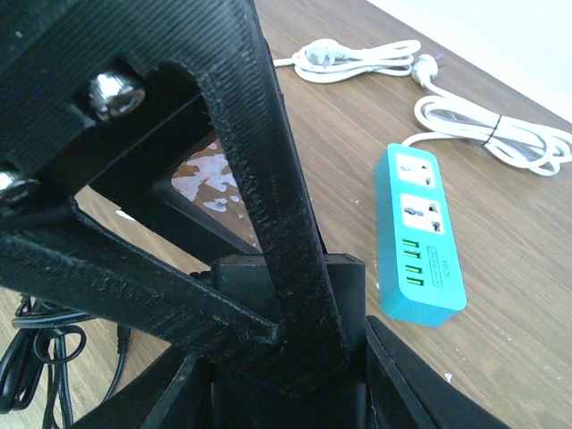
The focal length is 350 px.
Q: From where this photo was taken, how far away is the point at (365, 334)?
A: 78 millimeters
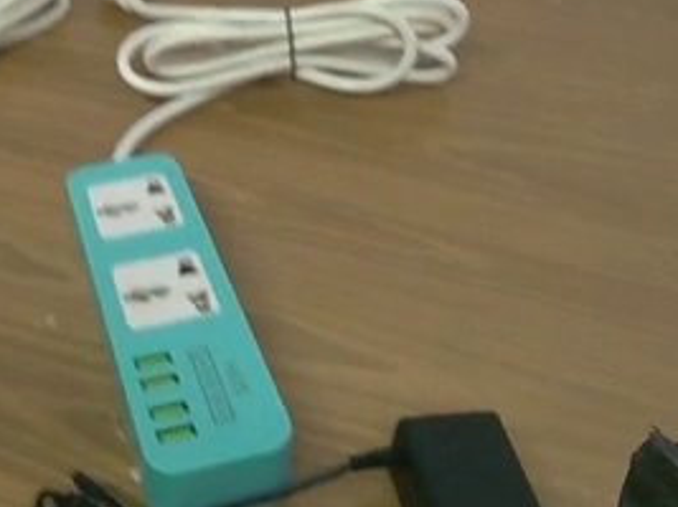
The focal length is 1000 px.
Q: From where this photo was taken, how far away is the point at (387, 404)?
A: 373 millimeters
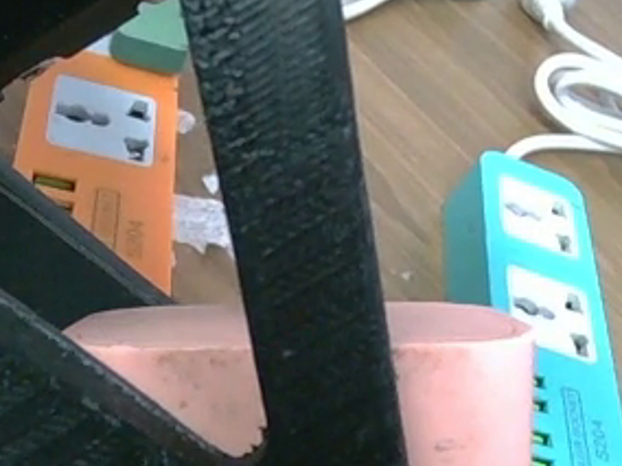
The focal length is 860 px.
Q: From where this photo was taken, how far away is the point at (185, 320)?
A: 83 millimeters
